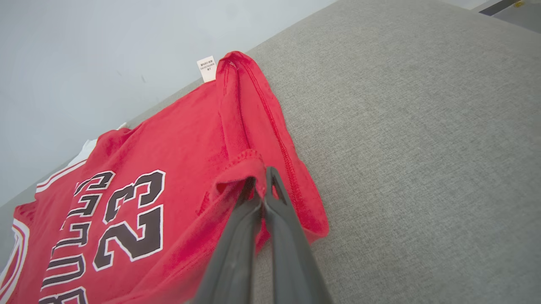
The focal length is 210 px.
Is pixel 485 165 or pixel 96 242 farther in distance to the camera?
pixel 96 242

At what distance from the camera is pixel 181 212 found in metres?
0.190

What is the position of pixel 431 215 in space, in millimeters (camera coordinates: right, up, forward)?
(103, -30, 129)

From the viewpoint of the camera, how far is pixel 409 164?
0.487ft

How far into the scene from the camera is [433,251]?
121 mm

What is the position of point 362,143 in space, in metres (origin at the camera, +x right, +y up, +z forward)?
(0.075, 0.020, 0.169)

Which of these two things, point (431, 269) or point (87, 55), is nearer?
point (431, 269)

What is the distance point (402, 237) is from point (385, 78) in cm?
15.1

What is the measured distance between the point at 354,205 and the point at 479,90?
0.473 ft

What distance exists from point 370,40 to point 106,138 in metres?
0.382

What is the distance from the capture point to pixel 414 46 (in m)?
0.211

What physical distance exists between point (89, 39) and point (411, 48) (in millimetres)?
586

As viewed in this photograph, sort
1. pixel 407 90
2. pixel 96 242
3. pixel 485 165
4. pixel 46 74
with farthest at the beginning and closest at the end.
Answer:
pixel 46 74
pixel 96 242
pixel 407 90
pixel 485 165

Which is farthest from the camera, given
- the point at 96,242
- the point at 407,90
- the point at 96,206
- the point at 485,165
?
the point at 96,206

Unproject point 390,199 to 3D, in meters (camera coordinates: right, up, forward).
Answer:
(0.082, -0.022, 0.142)

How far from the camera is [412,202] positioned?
0.447ft

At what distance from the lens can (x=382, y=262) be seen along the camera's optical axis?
4.97 inches

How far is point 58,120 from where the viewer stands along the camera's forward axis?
50.6 centimetres

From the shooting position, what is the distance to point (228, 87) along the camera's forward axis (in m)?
0.250

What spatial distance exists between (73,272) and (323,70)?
13.28 inches

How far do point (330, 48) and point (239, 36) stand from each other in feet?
1.075

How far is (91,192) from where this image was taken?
0.253 m
